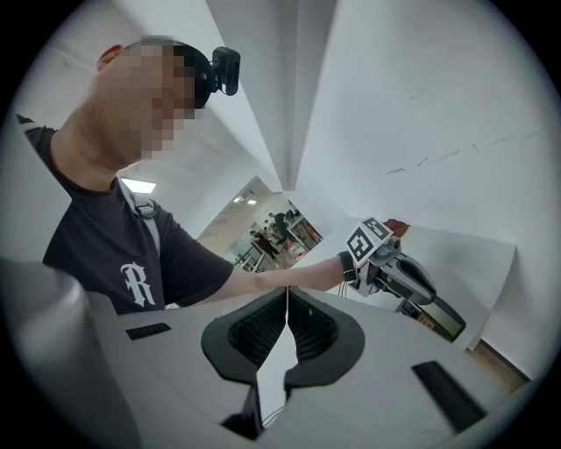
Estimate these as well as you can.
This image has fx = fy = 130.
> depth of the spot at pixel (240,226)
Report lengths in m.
approx. 4.975 m
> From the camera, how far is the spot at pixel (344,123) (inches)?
approx. 12.6 in
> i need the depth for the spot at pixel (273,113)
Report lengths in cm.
approx. 45.8 cm
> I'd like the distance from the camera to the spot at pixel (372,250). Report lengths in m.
approx. 0.200 m
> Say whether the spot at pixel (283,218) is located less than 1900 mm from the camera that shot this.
no
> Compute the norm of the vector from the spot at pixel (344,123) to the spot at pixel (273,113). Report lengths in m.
approx. 0.301 m
